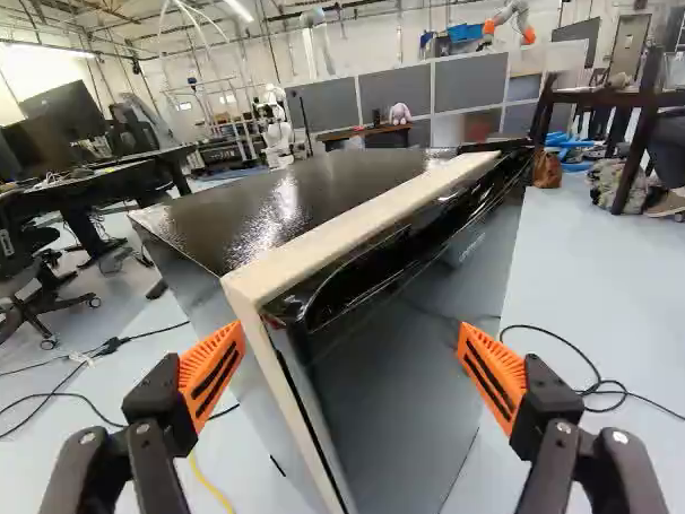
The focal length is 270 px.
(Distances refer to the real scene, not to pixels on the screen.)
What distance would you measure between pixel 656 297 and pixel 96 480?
1839 mm

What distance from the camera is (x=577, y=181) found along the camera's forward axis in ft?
8.397

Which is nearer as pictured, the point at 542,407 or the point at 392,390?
the point at 542,407

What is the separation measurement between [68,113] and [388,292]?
2.114 m

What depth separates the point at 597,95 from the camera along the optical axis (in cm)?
187.3

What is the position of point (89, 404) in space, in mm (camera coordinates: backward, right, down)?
(-1086, -1041, 611)

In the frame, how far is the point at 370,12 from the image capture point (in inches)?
259.98

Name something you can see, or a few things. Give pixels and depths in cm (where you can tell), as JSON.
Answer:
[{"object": "fridge", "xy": [396, 383], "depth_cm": 25.5}, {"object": "stuffed toy", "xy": [398, 113], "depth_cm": 287.6}, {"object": "office chair", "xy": [17, 288]}, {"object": "tabletop", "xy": [84, 189], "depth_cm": 112.9}]

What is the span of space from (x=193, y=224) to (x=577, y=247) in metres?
2.025

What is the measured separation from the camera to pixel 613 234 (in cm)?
163.8

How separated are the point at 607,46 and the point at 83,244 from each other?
11044 millimetres

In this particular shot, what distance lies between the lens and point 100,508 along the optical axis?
0.088m

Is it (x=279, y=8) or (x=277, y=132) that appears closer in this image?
(x=277, y=132)

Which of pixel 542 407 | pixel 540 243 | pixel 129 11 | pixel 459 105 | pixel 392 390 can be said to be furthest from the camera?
pixel 129 11

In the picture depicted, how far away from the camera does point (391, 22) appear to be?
6704mm

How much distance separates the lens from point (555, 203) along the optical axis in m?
2.181

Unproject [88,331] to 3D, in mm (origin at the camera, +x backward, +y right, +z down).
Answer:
(-1573, -1480, 438)

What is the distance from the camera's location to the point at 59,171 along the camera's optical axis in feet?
4.911
